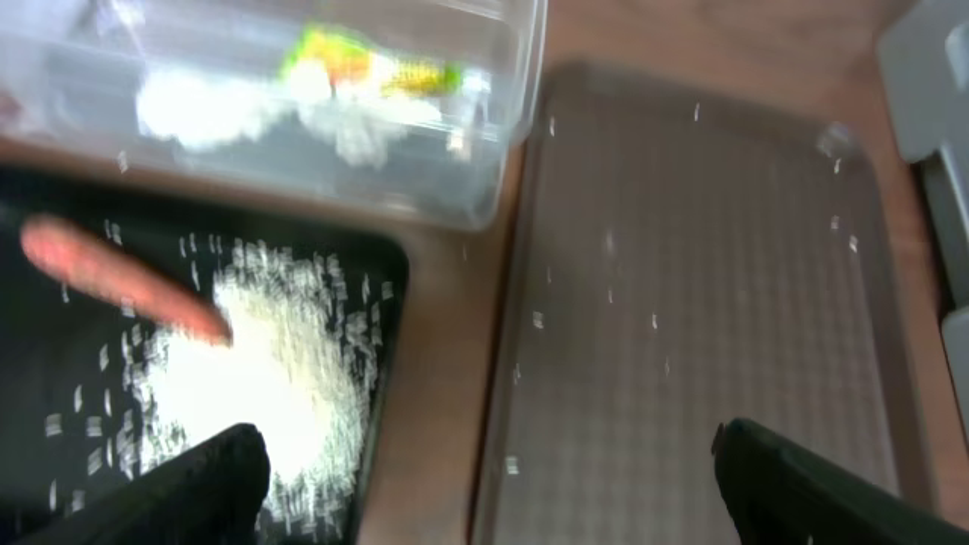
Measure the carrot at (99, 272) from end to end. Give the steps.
Physical size ≈ 12.7 cm
Edge pixels: (23, 228), (221, 343)
Size in pixels = sqrt((221 - 23)^2 + (343 - 228)^2) = 229 px
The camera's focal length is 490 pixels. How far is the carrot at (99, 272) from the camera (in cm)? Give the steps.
Distance from the camera = focal length * physical size / size in pixels = 490 * 12.7 / 229 = 27.2 cm
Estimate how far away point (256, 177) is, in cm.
32.7
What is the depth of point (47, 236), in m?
0.271
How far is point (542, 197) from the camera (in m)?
0.363
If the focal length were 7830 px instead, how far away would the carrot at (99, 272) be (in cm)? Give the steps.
Distance from the camera = focal length * physical size / size in pixels = 7830 * 12.7 / 229 = 434.2 cm
